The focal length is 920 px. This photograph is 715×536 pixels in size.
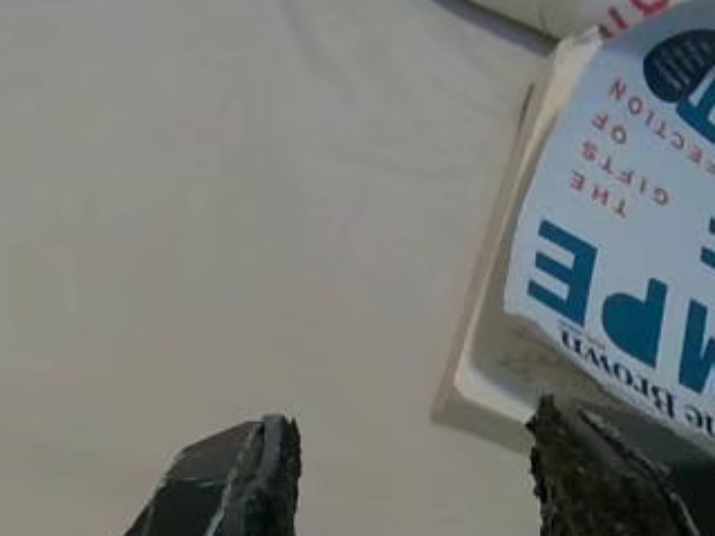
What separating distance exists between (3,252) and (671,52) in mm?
266

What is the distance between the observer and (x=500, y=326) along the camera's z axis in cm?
32.8

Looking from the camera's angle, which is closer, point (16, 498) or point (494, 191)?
point (16, 498)

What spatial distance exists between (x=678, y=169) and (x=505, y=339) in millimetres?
108

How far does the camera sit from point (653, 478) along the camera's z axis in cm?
7.6

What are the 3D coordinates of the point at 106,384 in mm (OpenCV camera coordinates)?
(-86, 40, 309)

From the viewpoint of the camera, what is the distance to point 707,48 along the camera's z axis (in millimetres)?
370

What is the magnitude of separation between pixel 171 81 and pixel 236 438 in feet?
1.092

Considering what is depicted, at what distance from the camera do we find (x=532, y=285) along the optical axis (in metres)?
0.316

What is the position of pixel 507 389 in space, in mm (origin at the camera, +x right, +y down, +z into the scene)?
(51, 42, 314)

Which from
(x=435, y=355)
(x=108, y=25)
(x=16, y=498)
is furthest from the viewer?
(x=108, y=25)

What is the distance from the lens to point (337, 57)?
42.8cm

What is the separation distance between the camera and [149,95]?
1.302 feet

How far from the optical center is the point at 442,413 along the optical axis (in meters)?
0.321

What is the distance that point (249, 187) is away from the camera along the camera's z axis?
1.223ft

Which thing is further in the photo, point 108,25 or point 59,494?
point 108,25

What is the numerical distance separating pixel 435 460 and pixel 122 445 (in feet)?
0.347

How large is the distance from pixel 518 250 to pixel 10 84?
0.740 feet

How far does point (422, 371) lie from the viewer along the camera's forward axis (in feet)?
1.086

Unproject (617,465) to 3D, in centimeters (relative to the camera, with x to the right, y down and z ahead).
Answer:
(2.3, 1.8, 8.1)

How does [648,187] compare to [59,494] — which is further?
[648,187]

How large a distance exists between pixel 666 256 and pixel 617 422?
10.62 inches

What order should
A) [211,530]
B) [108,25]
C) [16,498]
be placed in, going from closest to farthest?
[211,530] → [16,498] → [108,25]
